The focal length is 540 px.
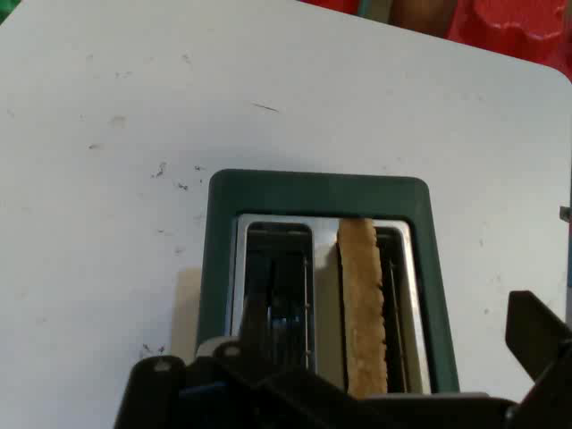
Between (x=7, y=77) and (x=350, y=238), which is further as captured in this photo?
(x=7, y=77)

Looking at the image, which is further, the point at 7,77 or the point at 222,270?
the point at 7,77

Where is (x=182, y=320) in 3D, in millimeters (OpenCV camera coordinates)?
(-82, 84, 426)

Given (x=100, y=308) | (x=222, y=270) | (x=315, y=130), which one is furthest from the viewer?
(x=315, y=130)

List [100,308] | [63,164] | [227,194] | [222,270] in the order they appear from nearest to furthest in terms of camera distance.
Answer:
[222,270] < [227,194] < [100,308] < [63,164]

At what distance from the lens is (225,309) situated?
10.56 inches

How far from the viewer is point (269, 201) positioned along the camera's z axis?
0.298 metres

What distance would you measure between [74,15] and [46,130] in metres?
0.157

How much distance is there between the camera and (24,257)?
1.453ft

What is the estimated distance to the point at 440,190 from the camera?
51.0 cm

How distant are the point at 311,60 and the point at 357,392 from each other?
0.444 m

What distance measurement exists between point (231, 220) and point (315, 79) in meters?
0.320

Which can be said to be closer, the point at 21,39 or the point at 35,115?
the point at 35,115

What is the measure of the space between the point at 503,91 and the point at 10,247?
0.503 m

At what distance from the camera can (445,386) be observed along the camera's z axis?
9.97 inches

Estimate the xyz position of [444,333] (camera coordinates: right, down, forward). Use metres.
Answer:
(0.078, 0.059, 0.269)

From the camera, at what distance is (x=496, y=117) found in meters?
0.562

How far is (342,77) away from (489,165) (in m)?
0.175

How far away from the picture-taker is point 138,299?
17.01 inches

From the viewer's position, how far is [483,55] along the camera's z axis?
60.7 cm

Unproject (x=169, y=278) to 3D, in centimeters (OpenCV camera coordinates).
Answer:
(-9.6, 5.3, 44.3)

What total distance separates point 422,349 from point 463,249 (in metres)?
0.237

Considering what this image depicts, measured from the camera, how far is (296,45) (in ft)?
1.950
